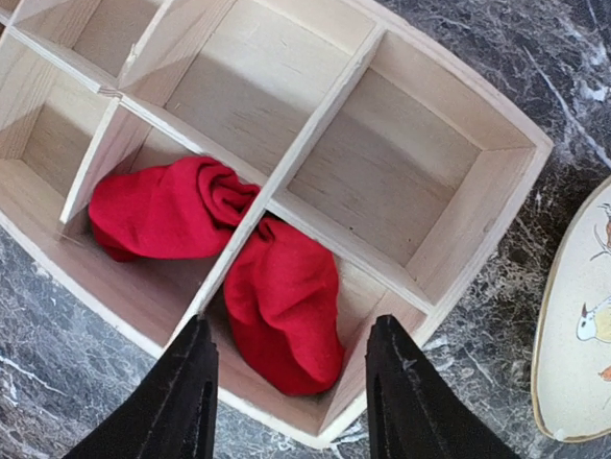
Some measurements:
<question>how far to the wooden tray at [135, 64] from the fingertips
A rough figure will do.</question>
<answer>0.12m</answer>
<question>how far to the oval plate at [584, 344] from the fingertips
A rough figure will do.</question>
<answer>0.21m</answer>
